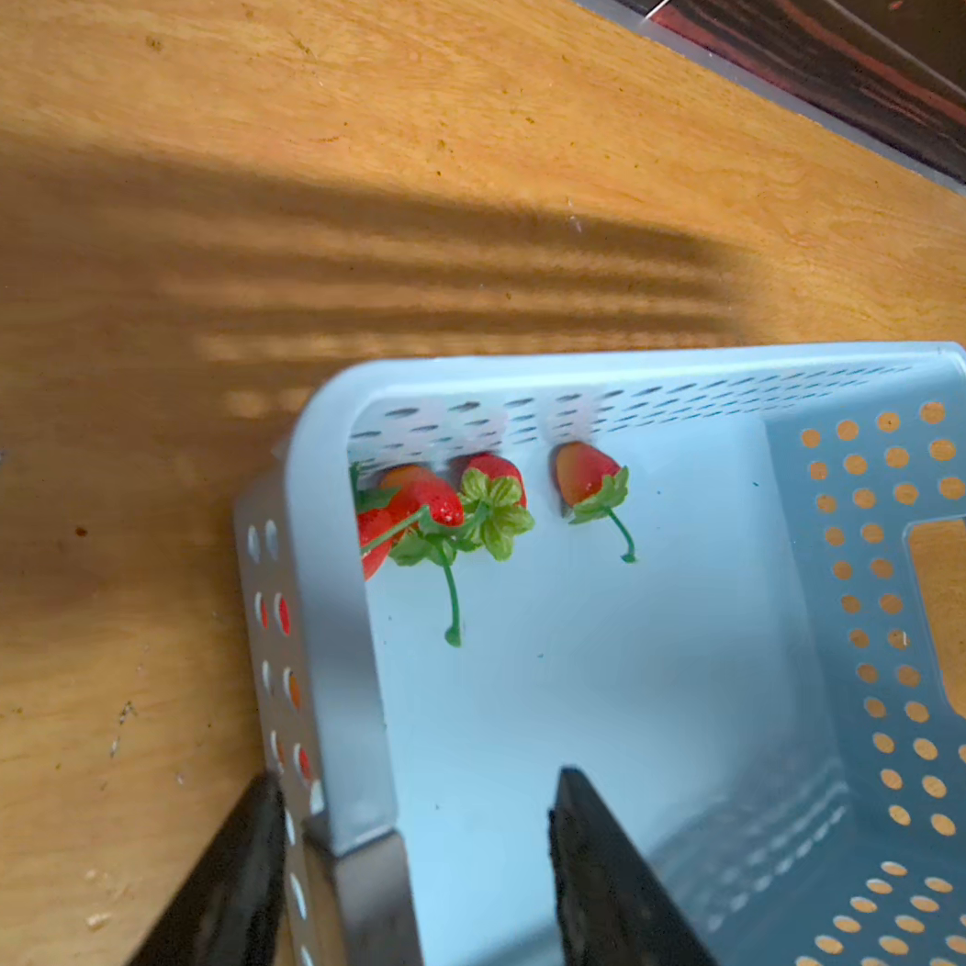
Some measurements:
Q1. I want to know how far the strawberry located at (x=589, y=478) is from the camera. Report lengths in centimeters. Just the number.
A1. 22

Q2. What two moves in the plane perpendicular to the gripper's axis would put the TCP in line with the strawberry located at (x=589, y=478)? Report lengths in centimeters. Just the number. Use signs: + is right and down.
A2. [+7, +2]

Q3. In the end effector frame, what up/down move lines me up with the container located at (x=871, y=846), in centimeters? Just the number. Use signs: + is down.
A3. +18

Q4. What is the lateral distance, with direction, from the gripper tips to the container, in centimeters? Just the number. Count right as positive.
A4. +21

